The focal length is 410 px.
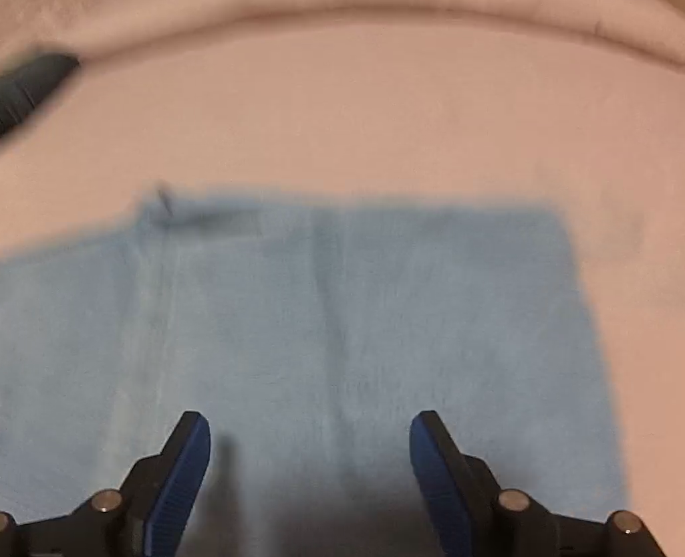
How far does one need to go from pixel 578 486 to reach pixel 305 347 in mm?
113

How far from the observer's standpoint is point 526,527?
6.2 centimetres

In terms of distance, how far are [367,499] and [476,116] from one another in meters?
0.26

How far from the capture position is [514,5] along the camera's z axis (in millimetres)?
440

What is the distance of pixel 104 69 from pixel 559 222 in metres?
0.63

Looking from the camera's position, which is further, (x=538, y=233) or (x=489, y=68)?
(x=489, y=68)

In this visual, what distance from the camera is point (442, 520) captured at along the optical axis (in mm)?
78

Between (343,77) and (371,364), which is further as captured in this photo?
(343,77)

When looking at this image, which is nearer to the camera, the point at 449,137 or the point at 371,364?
the point at 371,364

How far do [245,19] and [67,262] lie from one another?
475 mm

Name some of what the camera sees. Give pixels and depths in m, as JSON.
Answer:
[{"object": "light blue jeans", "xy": [246, 348], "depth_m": 0.152}, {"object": "bed", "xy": [446, 100], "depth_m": 0.294}]

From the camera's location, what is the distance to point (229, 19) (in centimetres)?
49.2

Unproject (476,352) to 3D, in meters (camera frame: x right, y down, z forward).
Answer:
(0.051, 0.027, 0.146)

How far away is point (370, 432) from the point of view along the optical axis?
0.13 metres

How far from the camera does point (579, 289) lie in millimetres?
163

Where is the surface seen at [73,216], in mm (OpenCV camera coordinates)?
(-184, -47, 237)

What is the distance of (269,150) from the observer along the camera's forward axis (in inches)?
10.16

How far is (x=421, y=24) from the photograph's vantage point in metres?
0.44
